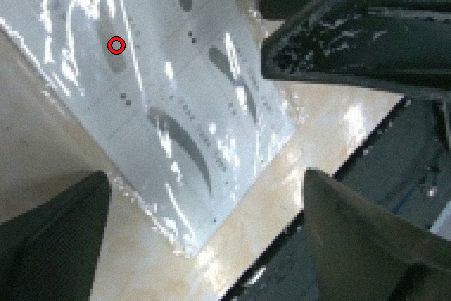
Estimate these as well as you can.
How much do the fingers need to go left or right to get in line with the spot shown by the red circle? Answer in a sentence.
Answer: It's 31 millimeters to the left.
